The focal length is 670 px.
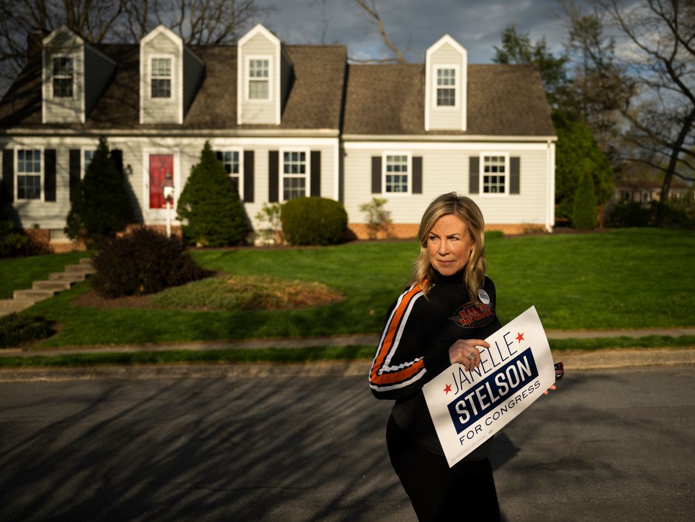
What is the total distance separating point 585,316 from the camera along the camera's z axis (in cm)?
1223

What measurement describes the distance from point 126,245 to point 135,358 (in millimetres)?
6081

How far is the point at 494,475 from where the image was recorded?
5098 millimetres

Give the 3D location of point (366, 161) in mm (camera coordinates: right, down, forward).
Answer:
(785, -4037, 27296)

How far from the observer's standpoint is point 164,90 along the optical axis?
26.9m

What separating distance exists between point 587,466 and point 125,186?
23.8 metres

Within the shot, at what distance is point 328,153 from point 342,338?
15.7 m

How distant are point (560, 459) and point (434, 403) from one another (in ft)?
10.7

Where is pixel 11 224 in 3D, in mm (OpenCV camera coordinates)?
(-11921, -1301, 24171)

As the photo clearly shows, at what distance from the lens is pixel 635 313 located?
487 inches

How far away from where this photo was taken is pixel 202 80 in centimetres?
2878

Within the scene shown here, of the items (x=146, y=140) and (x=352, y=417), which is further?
(x=146, y=140)

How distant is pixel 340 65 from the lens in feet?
97.0

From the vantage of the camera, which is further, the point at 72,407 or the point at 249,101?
the point at 249,101

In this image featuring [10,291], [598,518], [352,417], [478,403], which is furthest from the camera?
[10,291]

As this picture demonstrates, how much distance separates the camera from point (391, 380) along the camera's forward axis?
2638 millimetres

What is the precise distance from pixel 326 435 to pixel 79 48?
24703 mm

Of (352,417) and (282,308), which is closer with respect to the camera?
(352,417)

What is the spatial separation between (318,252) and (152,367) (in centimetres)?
1222

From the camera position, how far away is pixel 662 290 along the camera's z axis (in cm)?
1435

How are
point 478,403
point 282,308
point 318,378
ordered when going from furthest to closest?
1. point 282,308
2. point 318,378
3. point 478,403

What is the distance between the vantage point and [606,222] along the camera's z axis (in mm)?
35936

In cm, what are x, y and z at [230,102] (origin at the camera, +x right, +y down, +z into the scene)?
(-479, -648, 2772)
